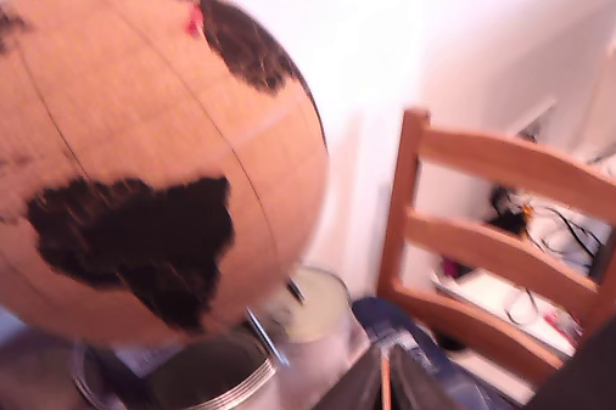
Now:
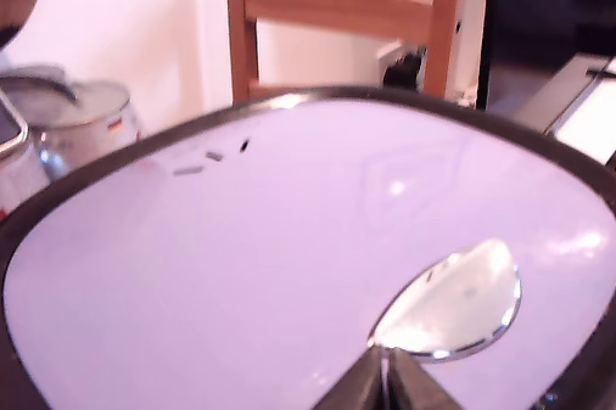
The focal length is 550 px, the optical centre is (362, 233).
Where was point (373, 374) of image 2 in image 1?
on the gripper
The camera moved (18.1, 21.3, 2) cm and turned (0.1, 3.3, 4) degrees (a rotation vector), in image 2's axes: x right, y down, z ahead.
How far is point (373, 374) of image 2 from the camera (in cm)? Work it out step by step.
Same point in image 1: it moves with the camera, so can't triangulate
Estimated depth ≈ 11.4 cm
